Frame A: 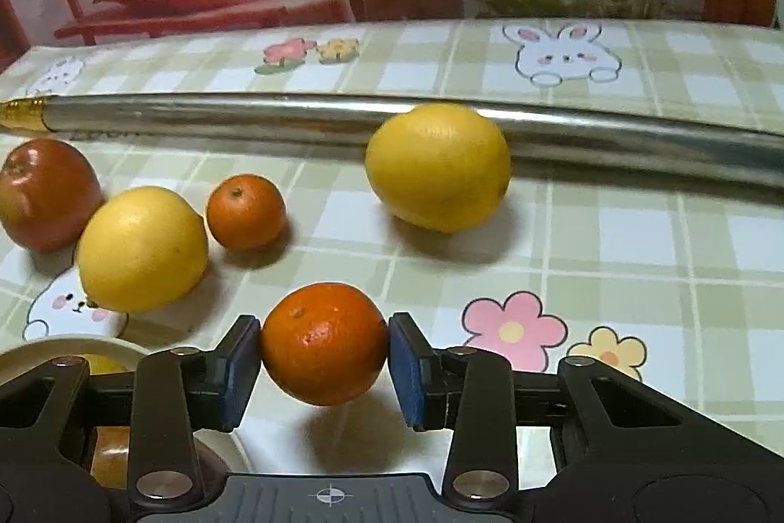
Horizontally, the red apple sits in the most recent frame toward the left.
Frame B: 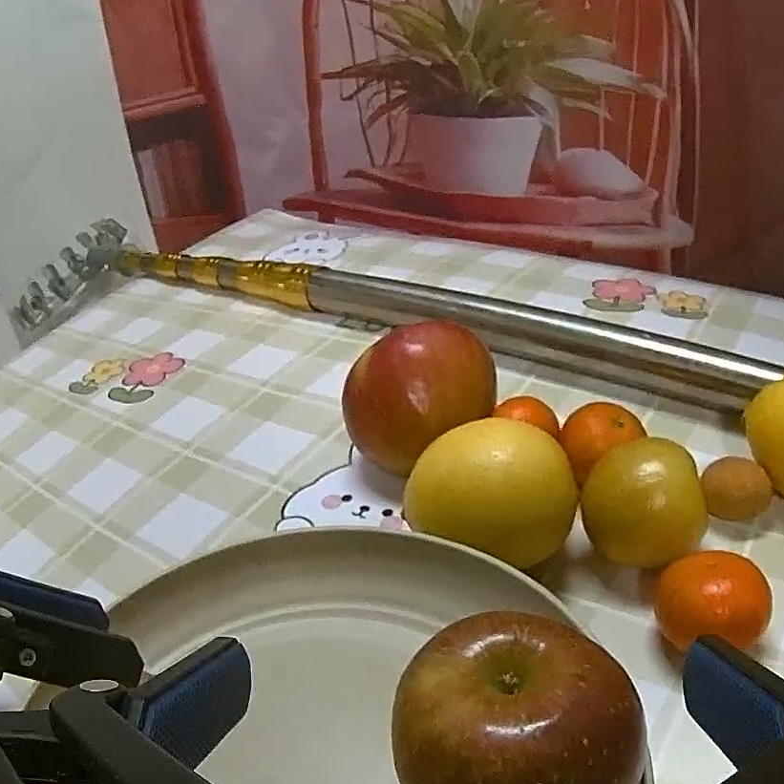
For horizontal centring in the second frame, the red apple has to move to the left.
